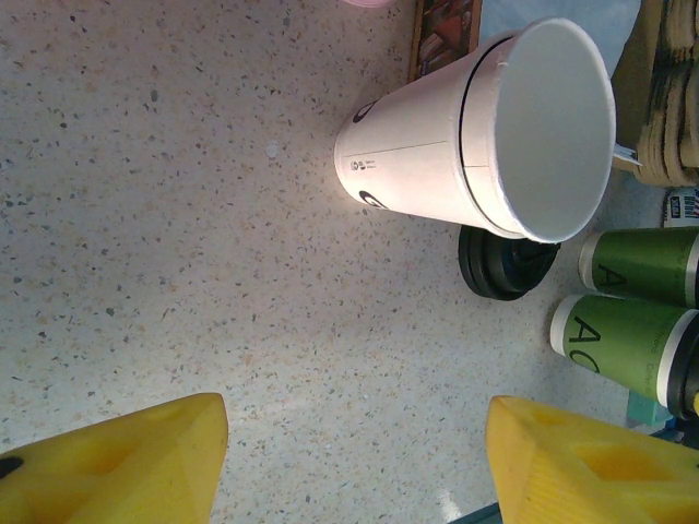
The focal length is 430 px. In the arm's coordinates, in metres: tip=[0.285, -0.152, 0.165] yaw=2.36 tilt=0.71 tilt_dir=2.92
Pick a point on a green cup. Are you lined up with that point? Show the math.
Green cup: at (649, 264)
Spot straight below the gripper: (180, 299)
Error right in the picture ≈ 0.378 m
Error up in the picture ≈ -0.003 m
Picture right, in the arm's axes = (cos(yaw), sin(yaw)) = (cos(2.36), sin(2.36)) = (-0.710, 0.704)
Picture up, in the arm's axes = (-sin(yaw), cos(yaw)) = (-0.704, -0.710)
Move = error right × picture right + error up × picture up = 0.378 × (-0.710, 0.704) + (-0.003) × (-0.704, -0.710) = (-0.266, 0.268) m
Goal = tip + move = (0.285, -0.152) + (-0.266, 0.268) = (0.019, 0.116) m
Length of the move = √((-0.266)² + 0.268²) = 0.378 m
Lined up (within 0.02 m)? 0.378 ≥ 0.02, so no
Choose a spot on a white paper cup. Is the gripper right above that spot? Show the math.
White paper cup: at (496, 144)
Spot straight below the gripper: (180, 299)
Error right in the picture ≈ 0.079 m
Error up in the picture ≈ 0.068 m
Picture right, in the arm's axes = (cos(yaw), sin(yaw)) = (cos(2.36), sin(2.36)) = (-0.710, 0.704)
Picture up, in the arm's axes = (-sin(yaw), cos(yaw)) = (-0.704, -0.710)
Move = error right × picture right + error up × picture up = 0.079 × (-0.710, 0.704) + 0.068 × (-0.704, -0.710) = (-0.104, 0.007) m
Goal = tip + move = (0.285, -0.152) + (-0.104, 0.007) = (0.181, -0.145) m
Length of the move = √((-0.104)² + 0.007²) = 0.104 m
Lined up (within 0.02 m)? 0.104 ≥ 0.02, so no
